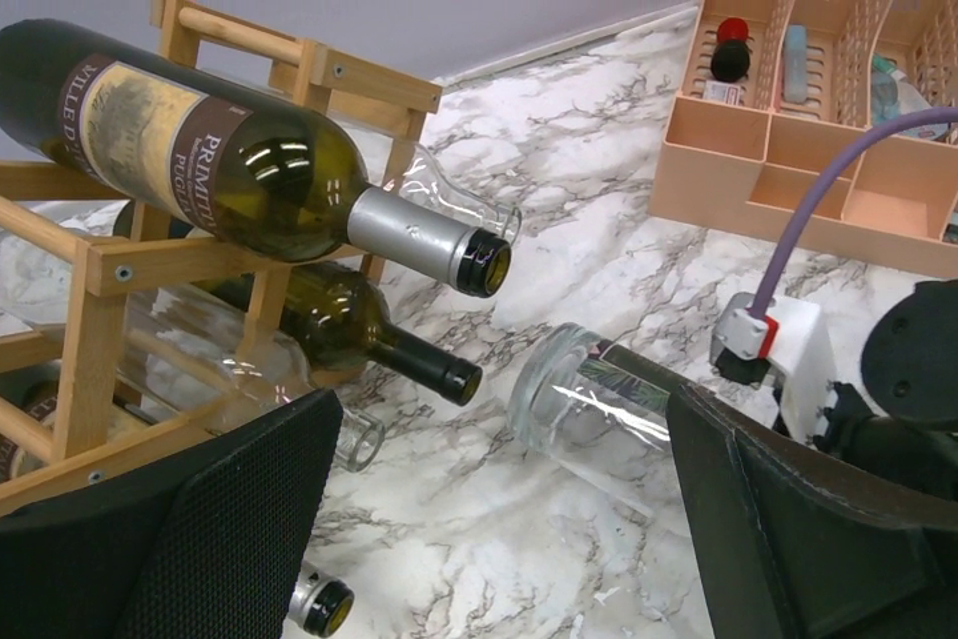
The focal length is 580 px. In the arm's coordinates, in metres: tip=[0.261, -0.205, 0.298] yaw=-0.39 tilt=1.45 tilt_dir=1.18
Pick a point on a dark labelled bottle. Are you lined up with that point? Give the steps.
Dark labelled bottle: at (206, 147)
Going straight down, the gripper lands at: (523, 584)
Error right in the image ≈ -0.131 m
Error up in the image ≈ 0.133 m
Image right, in the arm's axes = (cos(yaw), sin(yaw)) = (cos(-0.39), sin(-0.39)) = (0.925, -0.380)
Image up, in the arm's axes = (-sin(yaw), cos(yaw)) = (0.380, 0.925)
Move = error right * image right + error up * image up = -0.131 * (0.925, -0.380) + 0.133 * (0.380, 0.925) = (-0.071, 0.173) m
Goal = tip + move = (0.261, -0.205) + (-0.071, 0.173) = (0.190, -0.032) m
Length of the move = sqrt((-0.071)^2 + 0.173^2) = 0.187 m
Lined up (within 0.02 m)? 0.187 >= 0.02, so no
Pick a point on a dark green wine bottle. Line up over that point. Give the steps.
Dark green wine bottle: at (343, 332)
Going straight down, the gripper lands at: (523, 584)
Error right in the image ≈ -0.115 m
Error up in the image ≈ 0.138 m
Image right, in the arm's axes = (cos(yaw), sin(yaw)) = (cos(-0.39), sin(-0.39)) = (0.925, -0.380)
Image up, in the arm's axes = (-sin(yaw), cos(yaw)) = (0.380, 0.925)
Move = error right * image right + error up * image up = -0.115 * (0.925, -0.380) + 0.138 * (0.380, 0.925) = (-0.054, 0.171) m
Goal = tip + move = (0.261, -0.205) + (-0.054, 0.171) = (0.207, -0.034) m
Length of the move = sqrt((-0.054)^2 + 0.171^2) = 0.179 m
Lined up before moving (within 0.02 m)? 0.179 >= 0.02, so no
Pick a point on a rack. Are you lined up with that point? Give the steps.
Rack: at (327, 80)
Going straight down, the gripper lands at: (523, 584)
Error right in the image ≈ -0.102 m
Error up in the image ≈ 0.216 m
Image right, in the arm's axes = (cos(yaw), sin(yaw)) = (cos(-0.39), sin(-0.39)) = (0.925, -0.380)
Image up, in the arm's axes = (-sin(yaw), cos(yaw)) = (0.380, 0.925)
Move = error right * image right + error up * image up = -0.102 * (0.925, -0.380) + 0.216 * (0.380, 0.925) = (-0.012, 0.239) m
Goal = tip + move = (0.261, -0.205) + (-0.012, 0.239) = (0.249, 0.034) m
Length of the move = sqrt((-0.012)^2 + 0.239^2) = 0.239 m
Lined up (within 0.02 m)? 0.239 >= 0.02, so no
